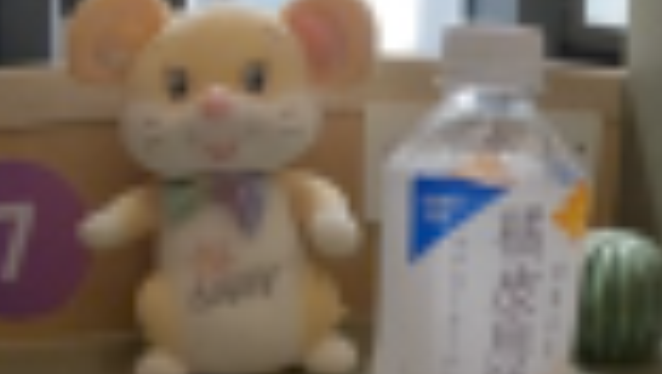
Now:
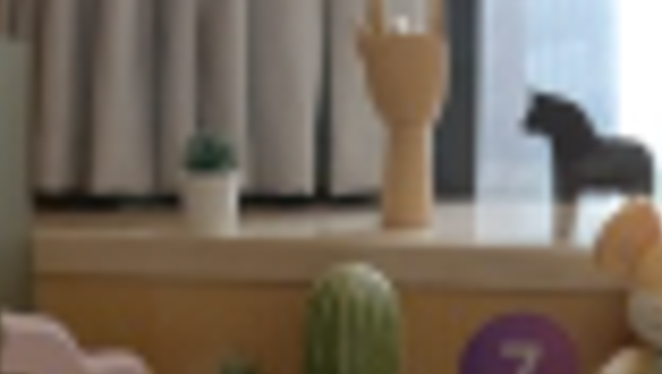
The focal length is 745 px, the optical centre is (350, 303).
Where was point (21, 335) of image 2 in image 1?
out of view
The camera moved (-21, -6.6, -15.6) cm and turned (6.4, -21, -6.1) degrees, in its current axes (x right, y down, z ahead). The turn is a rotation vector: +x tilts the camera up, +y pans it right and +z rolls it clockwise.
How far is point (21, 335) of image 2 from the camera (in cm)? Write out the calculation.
Match in image 1: out of view, so can't triangulate
Estimated depth ≈ 58.5 cm
